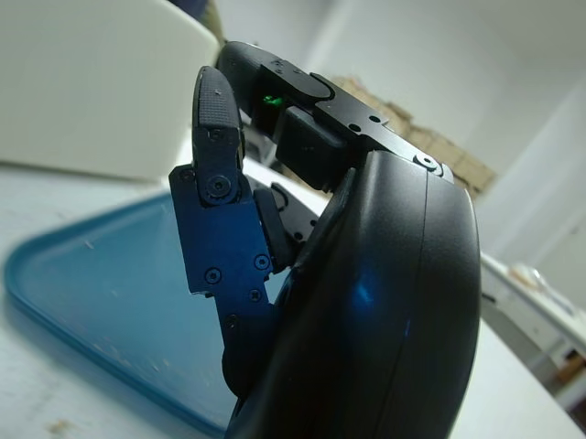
Estimate the camera's range to point (197,238). Use a full sentence. Answer: Measured from the camera, point (197,238) is 7.5 cm away.
From the camera's point of view, is point (239,373) more than 5 cm away? Yes or no? Answer: Yes
Measure the straight-line distance from point (239,373) to point (197,238). Use a full sentence. Answer: The direct distance between point (239,373) and point (197,238) works out to 3.7 cm.
